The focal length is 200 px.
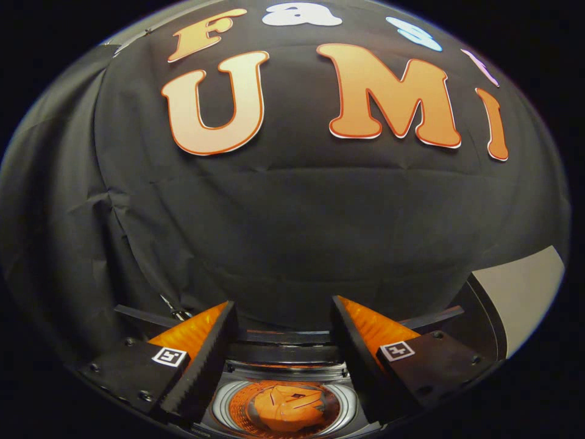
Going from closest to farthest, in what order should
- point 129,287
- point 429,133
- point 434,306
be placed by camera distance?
point 429,133, point 129,287, point 434,306

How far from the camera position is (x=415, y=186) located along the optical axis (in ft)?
1.446

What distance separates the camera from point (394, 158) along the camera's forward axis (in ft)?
1.368

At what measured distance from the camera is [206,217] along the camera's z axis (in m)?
0.561

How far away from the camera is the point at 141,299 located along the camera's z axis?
1.793 ft

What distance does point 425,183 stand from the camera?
0.434m

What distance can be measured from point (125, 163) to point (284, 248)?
2.035ft

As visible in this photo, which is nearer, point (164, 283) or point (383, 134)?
point (383, 134)

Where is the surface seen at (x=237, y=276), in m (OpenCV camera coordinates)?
(-0.194, 0.232, 0.652)

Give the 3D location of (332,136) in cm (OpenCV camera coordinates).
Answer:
(9.5, -22.1, 41.1)

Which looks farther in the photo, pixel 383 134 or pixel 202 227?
pixel 202 227

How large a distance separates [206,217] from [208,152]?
0.228 metres

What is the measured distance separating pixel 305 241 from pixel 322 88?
1.531ft

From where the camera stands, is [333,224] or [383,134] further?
[333,224]

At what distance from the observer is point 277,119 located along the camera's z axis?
404mm

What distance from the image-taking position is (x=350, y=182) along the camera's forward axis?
460 millimetres

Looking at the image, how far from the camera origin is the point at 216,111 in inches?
15.75

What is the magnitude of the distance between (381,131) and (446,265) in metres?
0.577

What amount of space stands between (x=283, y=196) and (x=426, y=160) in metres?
0.408

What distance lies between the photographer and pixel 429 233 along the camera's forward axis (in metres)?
0.492

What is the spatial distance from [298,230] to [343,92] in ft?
1.401

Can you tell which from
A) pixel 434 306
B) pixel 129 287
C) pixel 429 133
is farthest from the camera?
pixel 434 306

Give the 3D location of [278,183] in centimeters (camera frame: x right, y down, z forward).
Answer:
(-3.5, -10.4, 48.3)
